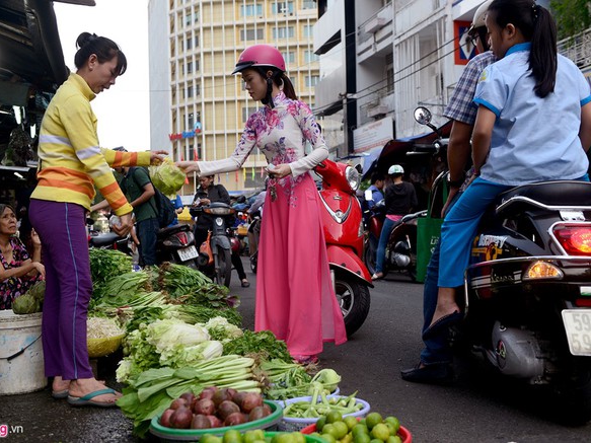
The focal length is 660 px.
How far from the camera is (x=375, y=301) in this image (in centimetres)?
868

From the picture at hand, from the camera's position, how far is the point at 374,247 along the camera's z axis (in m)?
13.2

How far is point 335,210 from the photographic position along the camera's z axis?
6.07m

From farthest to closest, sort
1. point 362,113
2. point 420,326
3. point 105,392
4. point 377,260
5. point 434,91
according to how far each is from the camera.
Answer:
point 362,113
point 434,91
point 377,260
point 420,326
point 105,392

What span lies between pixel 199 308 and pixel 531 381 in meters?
2.94

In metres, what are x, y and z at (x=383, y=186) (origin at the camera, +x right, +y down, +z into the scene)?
(1.95, -0.79, 14.56)

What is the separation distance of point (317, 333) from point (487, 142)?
195 centimetres

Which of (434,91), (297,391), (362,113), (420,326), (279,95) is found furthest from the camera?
(362,113)

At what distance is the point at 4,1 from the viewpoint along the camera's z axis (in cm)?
630

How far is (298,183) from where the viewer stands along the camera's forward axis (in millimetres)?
4945

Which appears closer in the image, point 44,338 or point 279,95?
point 44,338

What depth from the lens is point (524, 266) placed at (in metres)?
3.29

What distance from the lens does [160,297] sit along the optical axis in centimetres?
563

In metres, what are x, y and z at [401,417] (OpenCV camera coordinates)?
(0.59, 1.08, 3.62)

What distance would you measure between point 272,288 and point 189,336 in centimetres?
112

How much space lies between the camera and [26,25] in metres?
6.74

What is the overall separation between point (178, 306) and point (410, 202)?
7210 mm

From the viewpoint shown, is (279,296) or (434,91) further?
(434,91)

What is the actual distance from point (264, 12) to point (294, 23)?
13.3 feet

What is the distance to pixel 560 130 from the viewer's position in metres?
3.54

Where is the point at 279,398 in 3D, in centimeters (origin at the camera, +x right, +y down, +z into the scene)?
(-8, 88, 327)

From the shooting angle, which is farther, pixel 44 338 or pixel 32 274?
pixel 32 274

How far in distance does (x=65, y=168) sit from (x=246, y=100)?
2886 inches
